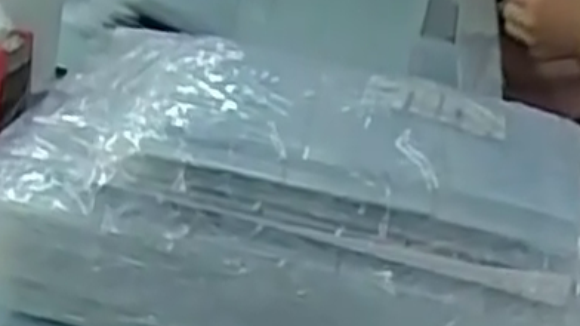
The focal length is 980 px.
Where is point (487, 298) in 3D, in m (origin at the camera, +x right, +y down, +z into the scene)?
(0.078, 0.054, 0.395)

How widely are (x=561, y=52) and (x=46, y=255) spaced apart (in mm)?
781

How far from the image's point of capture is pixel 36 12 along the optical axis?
2.027 feet

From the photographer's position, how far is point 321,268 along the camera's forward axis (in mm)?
397

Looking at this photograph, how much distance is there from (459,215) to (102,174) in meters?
0.145

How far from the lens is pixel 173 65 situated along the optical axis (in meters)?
0.476

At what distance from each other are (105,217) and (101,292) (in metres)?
0.035

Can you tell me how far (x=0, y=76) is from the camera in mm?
500

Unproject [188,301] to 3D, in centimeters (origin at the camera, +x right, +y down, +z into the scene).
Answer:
(-4.2, 5.7, 40.2)

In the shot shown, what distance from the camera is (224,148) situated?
0.403 meters

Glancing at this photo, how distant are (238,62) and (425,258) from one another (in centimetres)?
15.4

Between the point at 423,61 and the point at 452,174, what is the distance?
56.7 centimetres

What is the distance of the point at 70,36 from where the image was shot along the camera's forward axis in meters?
0.774

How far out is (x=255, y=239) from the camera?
0.394m

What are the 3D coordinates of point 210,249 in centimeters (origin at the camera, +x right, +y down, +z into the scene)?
(-3.2, 3.5, 39.7)

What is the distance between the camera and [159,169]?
398mm

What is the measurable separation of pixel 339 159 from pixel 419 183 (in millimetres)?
34

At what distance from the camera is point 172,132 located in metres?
0.402
